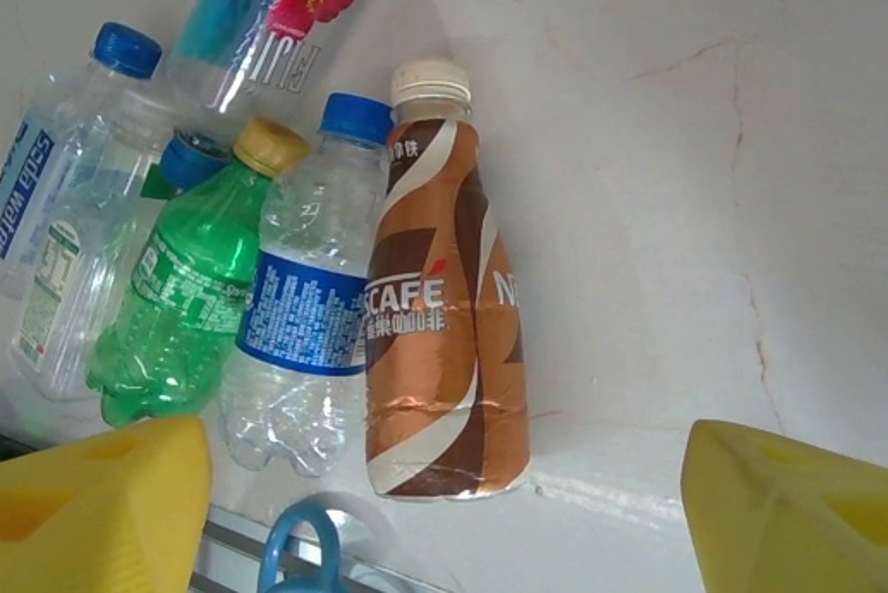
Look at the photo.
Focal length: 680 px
Quick check: width of the yellow cap at (267,146)? Give it in cm.
=> 2.7cm.
What's the camera's distance to the green bottle at (157,365)? Give it in cm.
=> 30.7cm.
How far apart are the blue label at (301,322) and the yellow cap at (267,146) in real space, point to point? Give it in cm.
=> 7.9cm.
